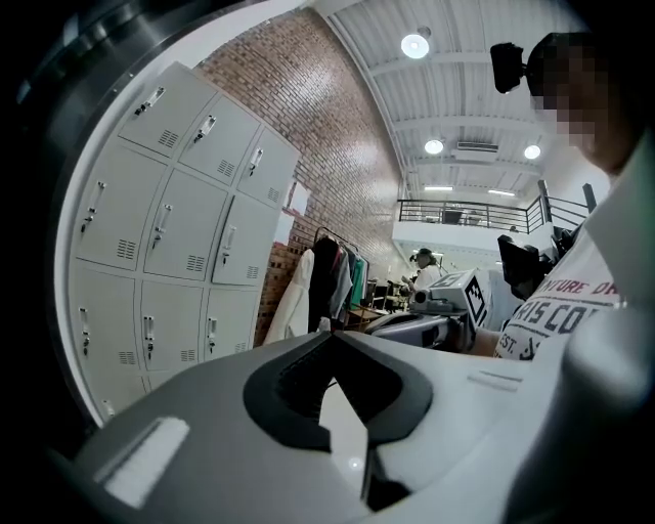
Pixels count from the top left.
Which has the larger distance to the camera, point <350, 294> or point <270, 305>? Answer: Point <350, 294>.
Say whether point <349, 296> is located less than 4 meters from the camera that shot this. Return a boolean. Answer: True
Camera distance of point <285, 280>? Answer: 1.6 meters.
I want to know how far point <221, 142> is from the camera. Answer: 0.5 meters.
Which is nearest the camera out of point <291, 274> and point <432, 318>? Answer: Point <432, 318>.
How far apart, point to point, are point <285, 280> and point <350, 294>? Answer: 0.7 meters.
What's the distance between point <432, 318> and point <291, 274>? Answer: 1.6 meters.
